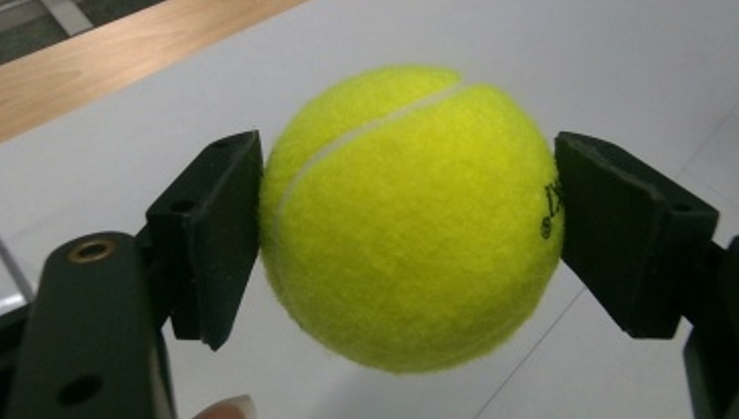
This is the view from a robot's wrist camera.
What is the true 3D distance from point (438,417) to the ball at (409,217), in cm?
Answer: The distance is about 17 cm.
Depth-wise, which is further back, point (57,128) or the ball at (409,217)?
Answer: My answer is point (57,128).
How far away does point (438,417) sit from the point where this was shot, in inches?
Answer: The depth is 8 in.
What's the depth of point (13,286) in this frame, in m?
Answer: Estimated at 0.22 m.
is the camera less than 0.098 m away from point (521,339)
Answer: no
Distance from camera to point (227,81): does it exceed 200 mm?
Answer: yes
